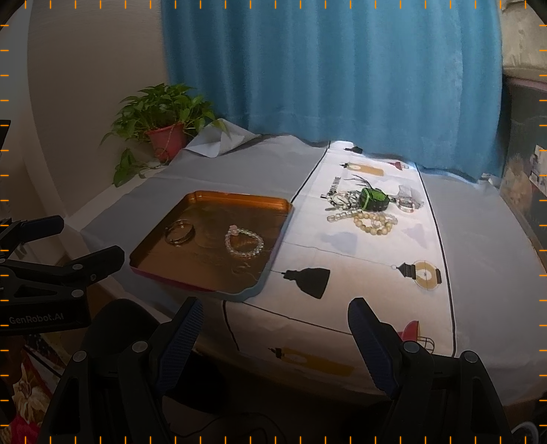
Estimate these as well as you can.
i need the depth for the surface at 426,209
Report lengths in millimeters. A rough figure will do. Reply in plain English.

Around 447 millimeters.

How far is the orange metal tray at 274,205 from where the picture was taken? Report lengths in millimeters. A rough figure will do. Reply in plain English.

Looks like 474 millimeters.

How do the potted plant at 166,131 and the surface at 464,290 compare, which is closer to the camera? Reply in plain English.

the surface at 464,290

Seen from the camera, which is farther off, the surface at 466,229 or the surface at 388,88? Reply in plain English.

The surface at 388,88.

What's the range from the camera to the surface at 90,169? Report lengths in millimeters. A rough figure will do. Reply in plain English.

Its depth is about 594 millimeters.

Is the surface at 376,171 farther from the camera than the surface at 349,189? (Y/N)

Y.

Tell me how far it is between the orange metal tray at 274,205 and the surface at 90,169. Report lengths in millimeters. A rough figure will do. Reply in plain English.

663 millimeters or so.

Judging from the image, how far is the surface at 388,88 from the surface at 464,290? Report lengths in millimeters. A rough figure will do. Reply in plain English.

Estimated: 579 millimeters.

